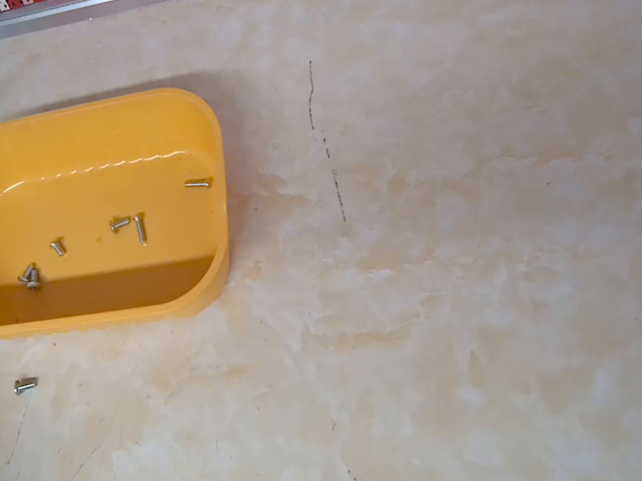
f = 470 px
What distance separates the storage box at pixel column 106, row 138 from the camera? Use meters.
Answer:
The storage box at pixel column 106, row 138 sits about 0.365 meters away.
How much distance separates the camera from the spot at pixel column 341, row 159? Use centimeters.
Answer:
Roughly 39.6 centimeters from the viewpoint.
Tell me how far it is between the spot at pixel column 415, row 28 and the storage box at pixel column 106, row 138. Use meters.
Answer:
0.279 meters or so.
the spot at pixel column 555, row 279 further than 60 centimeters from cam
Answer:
Nope.
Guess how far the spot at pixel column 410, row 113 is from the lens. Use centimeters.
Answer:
Maybe 41.0 centimeters.
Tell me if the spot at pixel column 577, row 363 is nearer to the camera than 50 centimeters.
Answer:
Yep.
